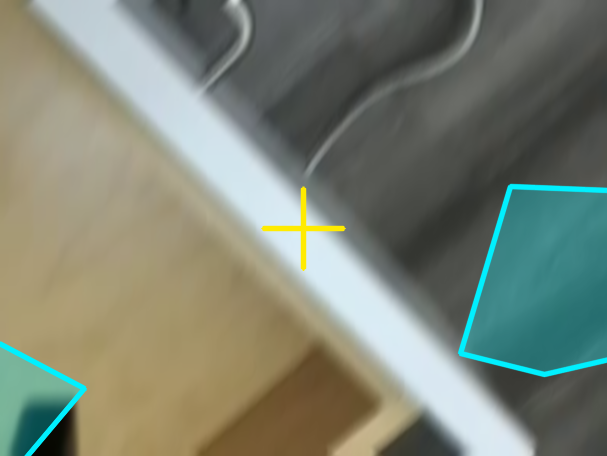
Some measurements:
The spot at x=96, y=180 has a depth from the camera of 0.48 meters.
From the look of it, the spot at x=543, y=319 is 1.39 meters from the camera.
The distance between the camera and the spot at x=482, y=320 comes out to 1.37 meters.
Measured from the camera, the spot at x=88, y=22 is 0.35 meters away.
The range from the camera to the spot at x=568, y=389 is 1.42 meters.
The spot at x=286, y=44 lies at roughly 1.24 meters from the camera.
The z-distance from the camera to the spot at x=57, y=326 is 0.50 meters.
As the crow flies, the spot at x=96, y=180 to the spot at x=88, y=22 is 0.14 meters.
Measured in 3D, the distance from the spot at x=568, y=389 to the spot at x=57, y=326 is 1.03 meters.
